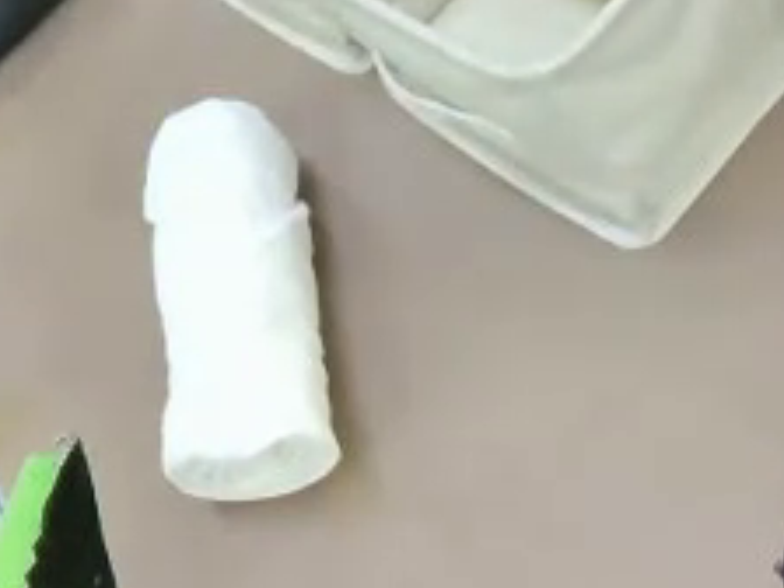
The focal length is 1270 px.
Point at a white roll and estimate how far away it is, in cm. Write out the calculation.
Location: (232, 243)
Endpoints: (159, 306), (316, 295)
Size in pixels = √((316 − 159)² + (306 − 295)²) = 157 px
True size ≈ 8.0 cm
Depth = focal length × true size / size in pixels = 1270 × 8.0 / 157 = 64.7 cm
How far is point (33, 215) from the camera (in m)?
0.818
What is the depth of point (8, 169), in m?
0.856
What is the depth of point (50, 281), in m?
0.780
